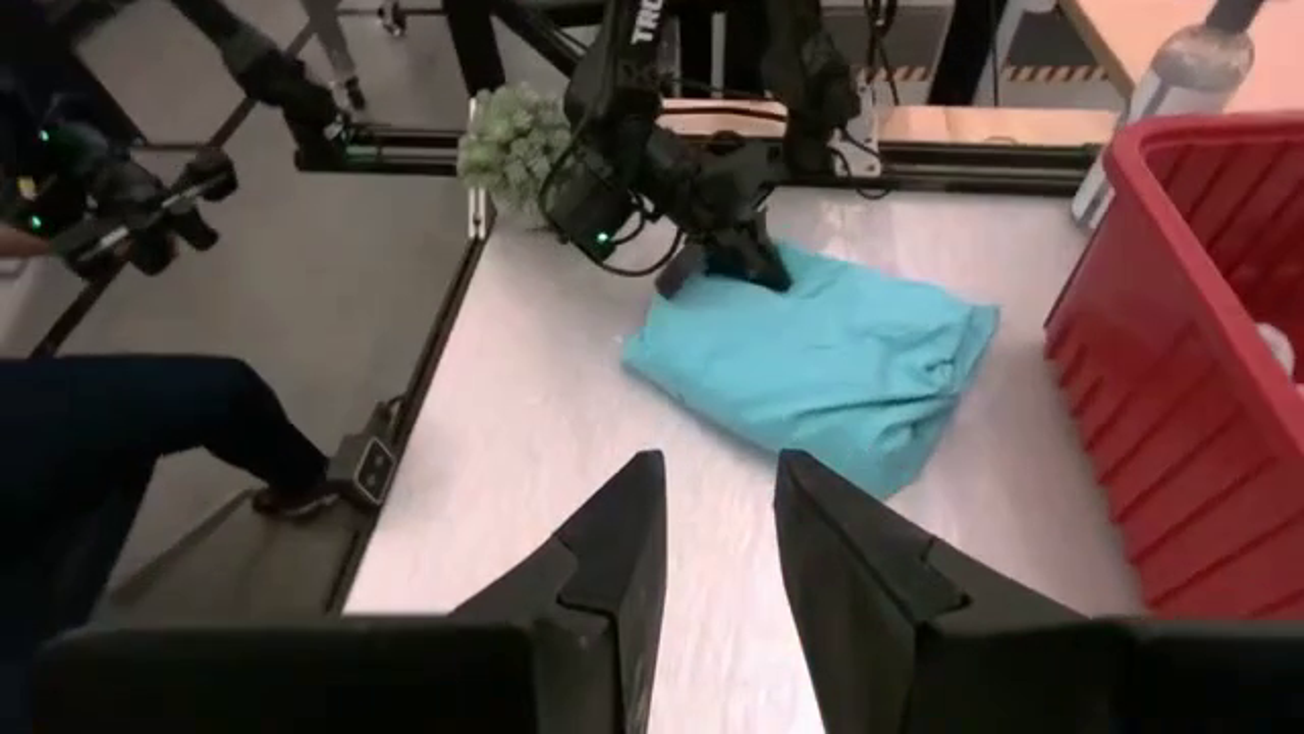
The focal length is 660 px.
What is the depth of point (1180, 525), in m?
0.425
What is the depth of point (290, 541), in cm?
148.9
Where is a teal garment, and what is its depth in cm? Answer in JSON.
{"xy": [826, 368], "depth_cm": 52.2}
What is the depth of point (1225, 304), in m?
0.368
